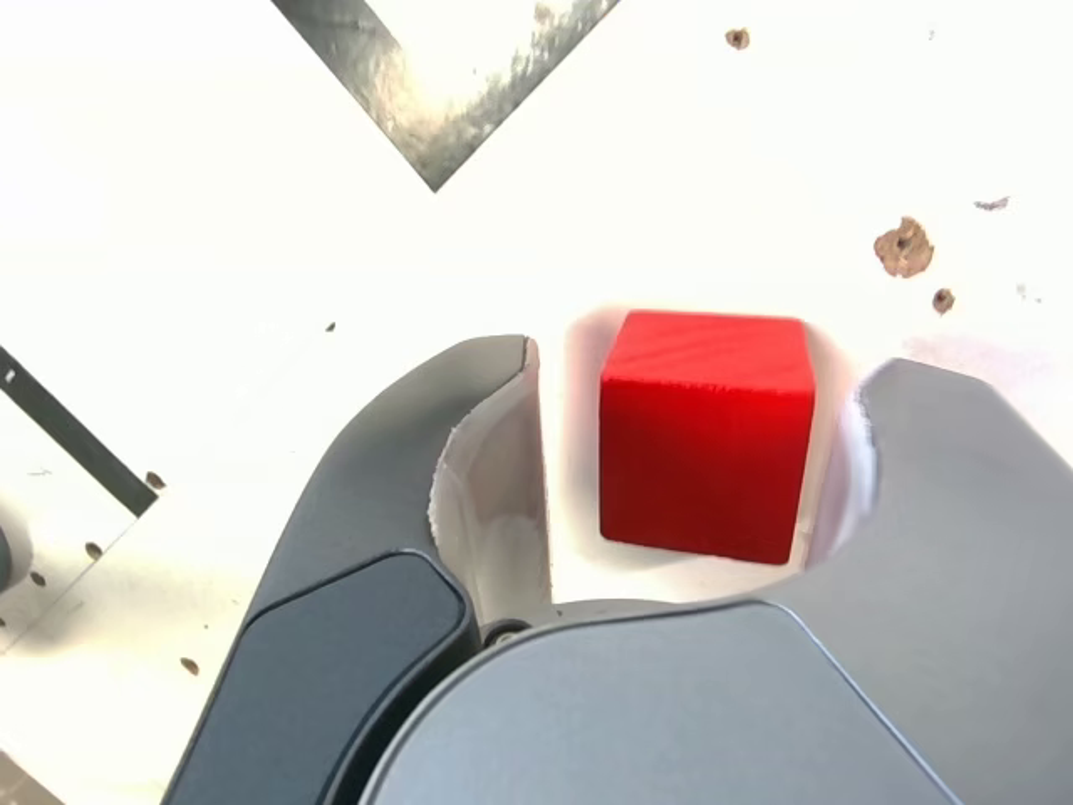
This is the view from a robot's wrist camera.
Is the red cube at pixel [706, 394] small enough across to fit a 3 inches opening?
yes

